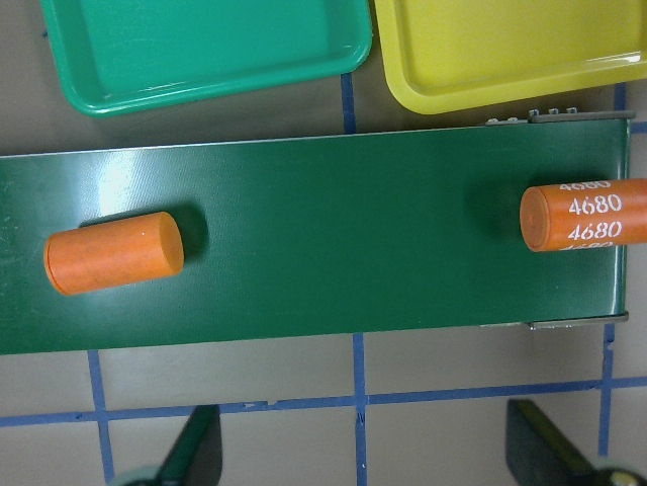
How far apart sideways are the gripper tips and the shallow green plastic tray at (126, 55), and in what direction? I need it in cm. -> left by 17.9 centimetres
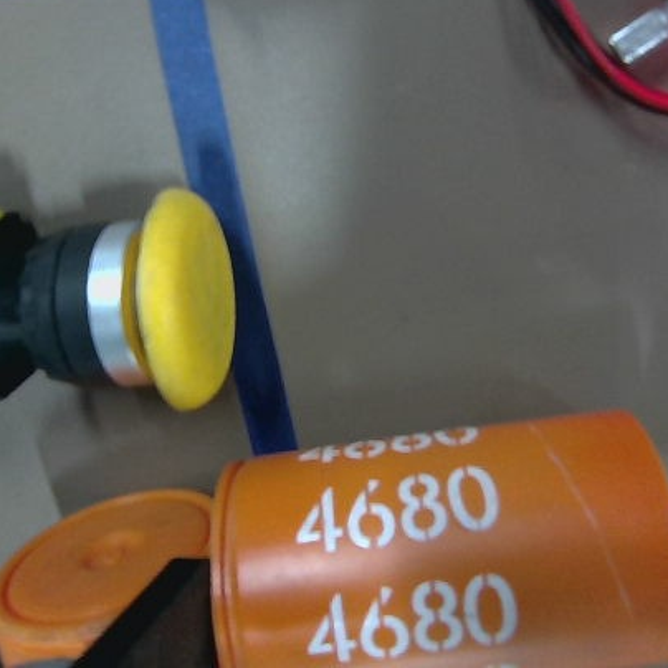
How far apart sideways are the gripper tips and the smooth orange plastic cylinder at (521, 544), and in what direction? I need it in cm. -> right by 1.0 centimetres
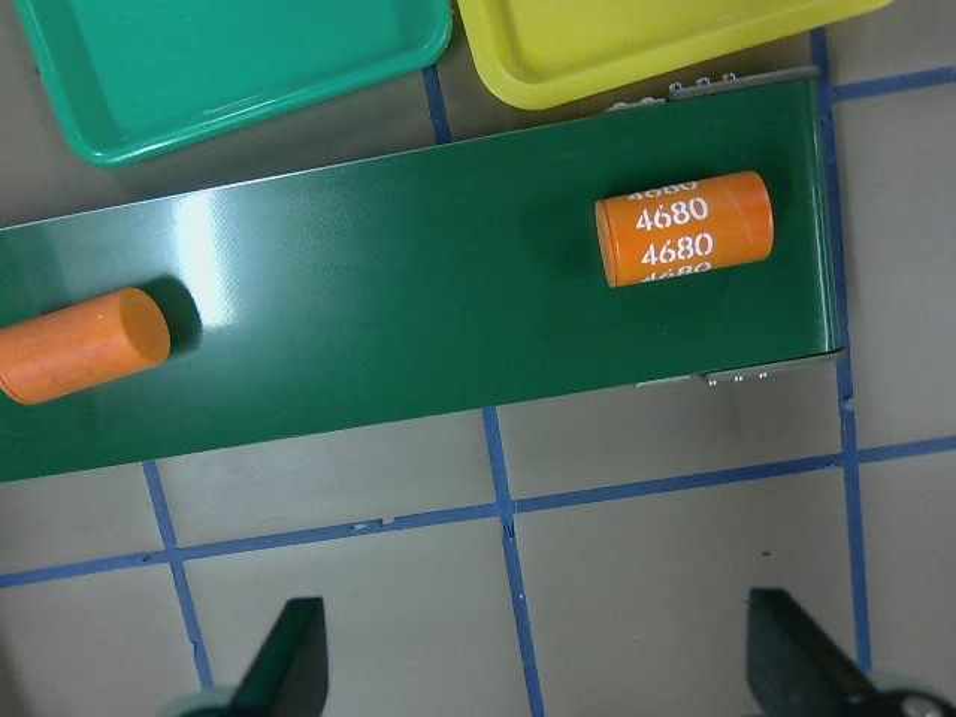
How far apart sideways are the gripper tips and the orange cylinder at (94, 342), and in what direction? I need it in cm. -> left by 22.2 centimetres
